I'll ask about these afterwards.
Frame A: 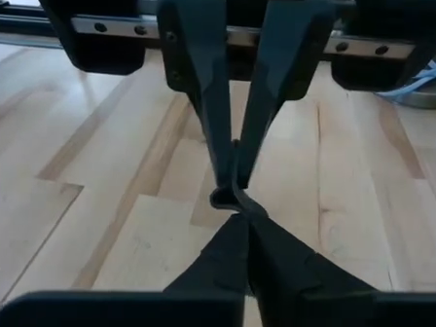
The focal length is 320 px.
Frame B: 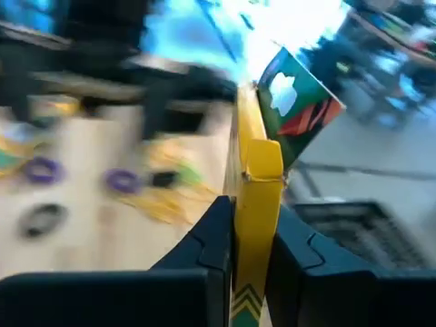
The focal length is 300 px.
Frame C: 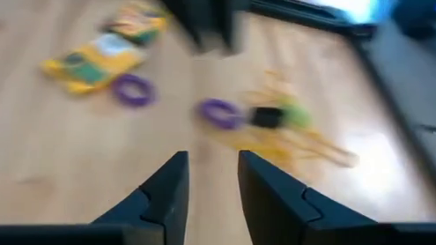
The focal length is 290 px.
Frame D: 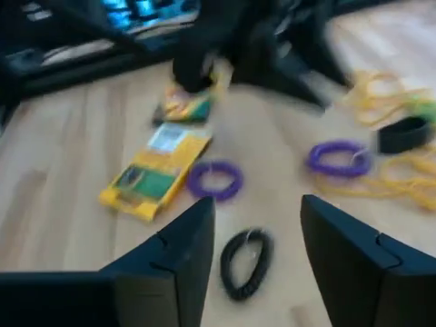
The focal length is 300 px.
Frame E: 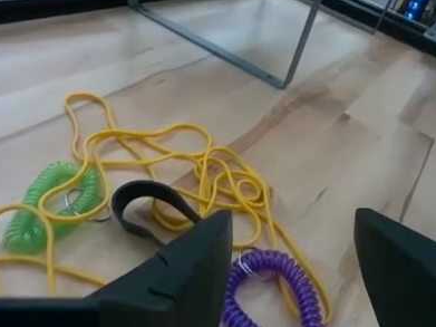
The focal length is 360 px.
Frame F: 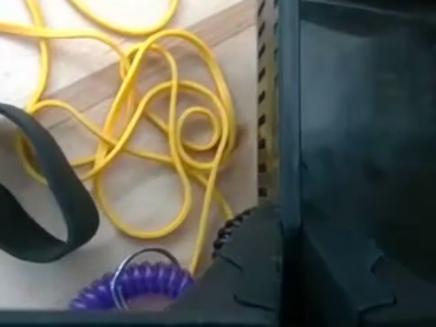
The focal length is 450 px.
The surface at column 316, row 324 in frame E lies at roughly 0.160 m from the camera.
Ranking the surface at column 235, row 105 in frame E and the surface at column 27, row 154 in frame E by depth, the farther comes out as the surface at column 235, row 105 in frame E.
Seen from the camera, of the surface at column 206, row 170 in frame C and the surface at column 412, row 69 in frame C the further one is the surface at column 412, row 69 in frame C.
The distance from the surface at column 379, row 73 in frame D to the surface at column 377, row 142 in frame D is 0.134 m.
